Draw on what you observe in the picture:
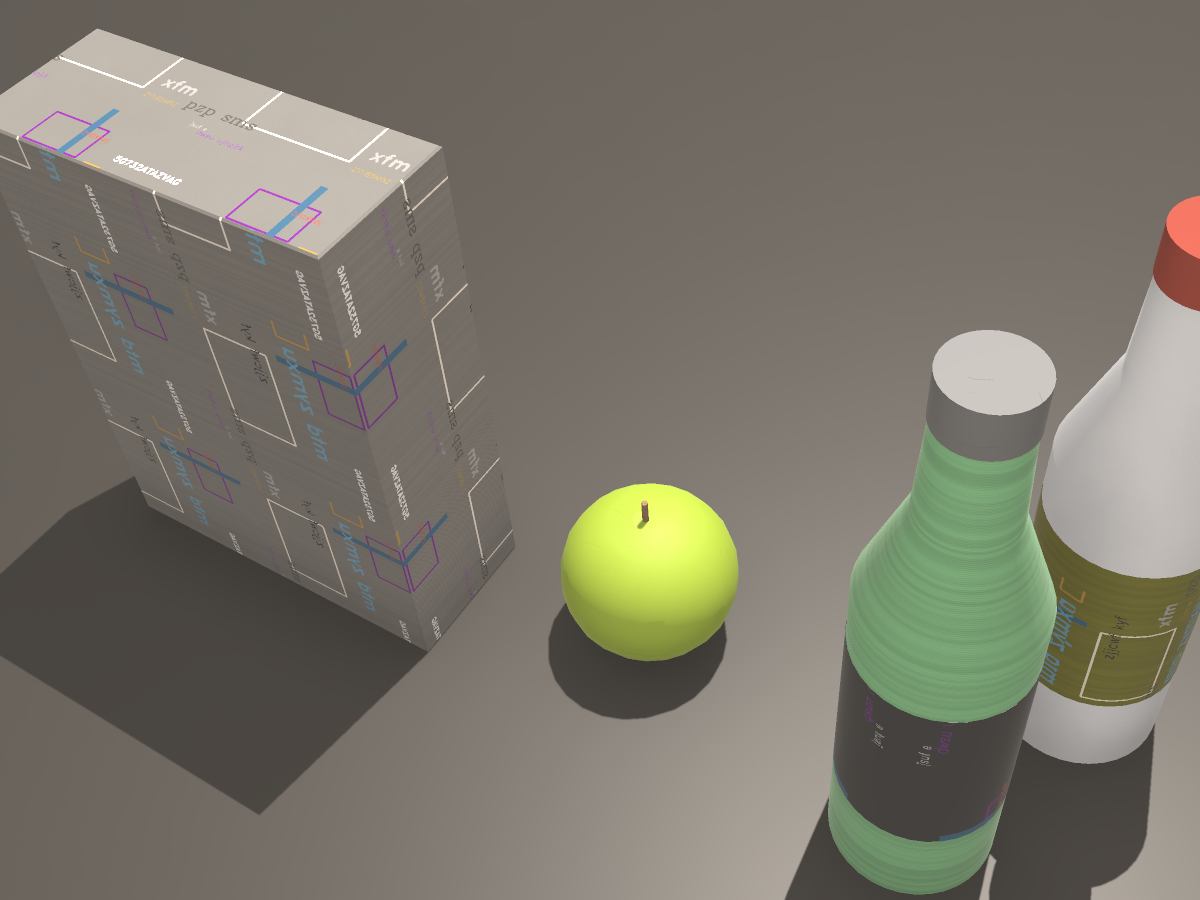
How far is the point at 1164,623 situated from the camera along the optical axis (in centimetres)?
47.4

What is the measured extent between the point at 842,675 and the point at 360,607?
22.6 centimetres

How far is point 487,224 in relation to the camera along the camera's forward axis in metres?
0.777

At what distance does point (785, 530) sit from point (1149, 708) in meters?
0.168

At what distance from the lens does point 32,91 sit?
1.669 feet

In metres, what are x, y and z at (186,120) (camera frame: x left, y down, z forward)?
(0.140, -0.112, 0.490)

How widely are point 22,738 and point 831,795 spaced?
32.1 cm

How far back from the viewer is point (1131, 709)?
1.683 feet

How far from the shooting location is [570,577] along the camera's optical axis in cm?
55.6

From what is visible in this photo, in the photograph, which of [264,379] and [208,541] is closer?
[264,379]

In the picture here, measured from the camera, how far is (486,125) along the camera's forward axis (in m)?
0.838

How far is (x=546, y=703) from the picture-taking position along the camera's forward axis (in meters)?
0.573

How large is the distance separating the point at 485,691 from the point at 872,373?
0.797ft

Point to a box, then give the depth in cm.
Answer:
[268,322], 48.0 cm

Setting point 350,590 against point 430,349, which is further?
point 350,590

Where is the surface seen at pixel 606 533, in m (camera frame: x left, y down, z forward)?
(-0.002, 0.032, 0.549)

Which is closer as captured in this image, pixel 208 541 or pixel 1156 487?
pixel 1156 487

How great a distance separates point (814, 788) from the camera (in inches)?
21.27
